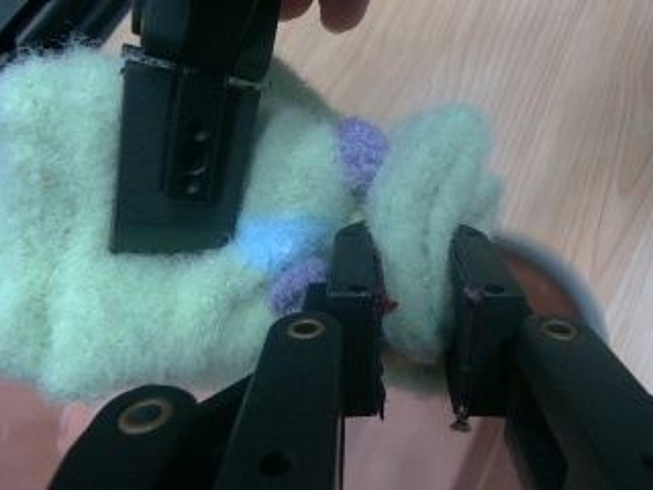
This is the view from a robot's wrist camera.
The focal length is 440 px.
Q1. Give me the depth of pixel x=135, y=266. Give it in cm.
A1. Roughly 9.9 centimetres

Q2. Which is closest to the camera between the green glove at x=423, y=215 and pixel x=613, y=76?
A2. The green glove at x=423, y=215

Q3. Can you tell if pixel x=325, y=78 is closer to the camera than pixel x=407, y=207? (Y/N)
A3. N

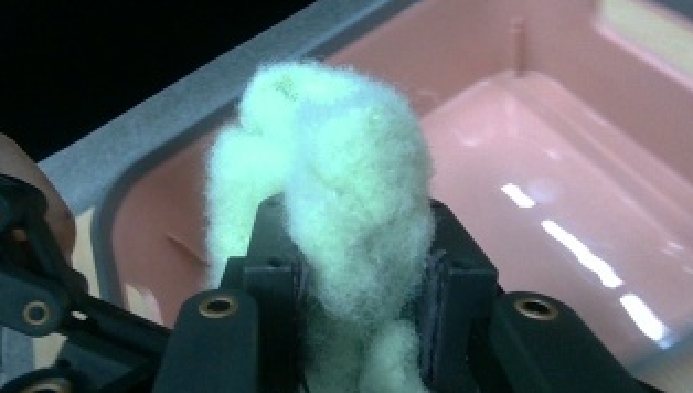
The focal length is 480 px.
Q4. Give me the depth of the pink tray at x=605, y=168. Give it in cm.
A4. Roughly 26.0 centimetres

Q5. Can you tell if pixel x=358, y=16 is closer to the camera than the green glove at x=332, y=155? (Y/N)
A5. N

